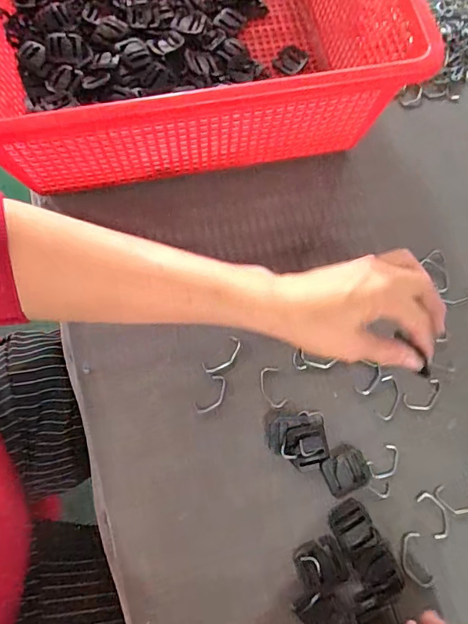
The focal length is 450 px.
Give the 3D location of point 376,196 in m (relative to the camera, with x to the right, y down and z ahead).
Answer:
(0.160, -0.129, 0.502)

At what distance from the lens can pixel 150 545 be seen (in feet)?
1.135

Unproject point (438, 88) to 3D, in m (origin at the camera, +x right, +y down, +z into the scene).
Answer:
(0.222, -0.243, 0.485)

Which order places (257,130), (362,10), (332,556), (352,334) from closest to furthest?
(352,334) < (332,556) < (257,130) < (362,10)

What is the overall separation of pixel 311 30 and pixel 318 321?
380 millimetres

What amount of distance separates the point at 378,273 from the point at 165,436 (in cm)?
21.3

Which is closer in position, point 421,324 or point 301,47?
point 421,324

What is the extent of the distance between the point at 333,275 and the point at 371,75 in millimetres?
154

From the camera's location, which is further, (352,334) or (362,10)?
(362,10)

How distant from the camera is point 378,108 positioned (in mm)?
385

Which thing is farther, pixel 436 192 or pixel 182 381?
pixel 436 192

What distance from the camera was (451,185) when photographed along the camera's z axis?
49.4 centimetres

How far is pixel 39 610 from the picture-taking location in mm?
403

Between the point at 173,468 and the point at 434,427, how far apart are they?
0.220 meters

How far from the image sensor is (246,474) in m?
0.358

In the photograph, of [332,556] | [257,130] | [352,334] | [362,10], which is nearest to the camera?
[352,334]

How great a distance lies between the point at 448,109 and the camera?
47.9 cm

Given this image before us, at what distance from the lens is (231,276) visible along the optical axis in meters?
0.294

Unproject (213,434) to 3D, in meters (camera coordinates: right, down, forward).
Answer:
(-0.016, 0.101, 0.367)

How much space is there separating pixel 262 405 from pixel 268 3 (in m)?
0.455

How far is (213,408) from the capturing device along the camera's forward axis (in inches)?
14.71

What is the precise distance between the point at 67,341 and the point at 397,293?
27.4 cm

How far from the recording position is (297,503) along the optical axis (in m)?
0.351
